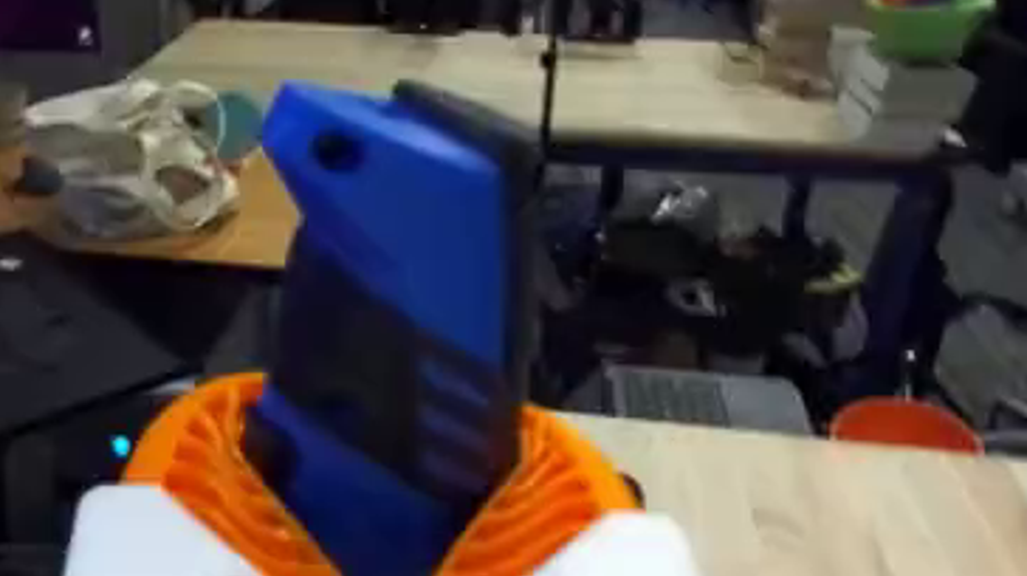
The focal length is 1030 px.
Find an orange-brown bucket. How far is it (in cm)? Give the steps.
Position in the image: (881, 422)
Edges: (837, 415), (972, 430)
Size in pixels = √((972 − 837)² + (430 − 415)²) = 136 px
Actual size ≈ 14.3 cm
Depth = focal length × actual size ÷ size in pixels = 1030 × 14.3 ÷ 136 = 108.3 cm
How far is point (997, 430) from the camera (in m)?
2.180
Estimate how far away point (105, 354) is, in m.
0.922
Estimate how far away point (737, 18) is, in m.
4.302
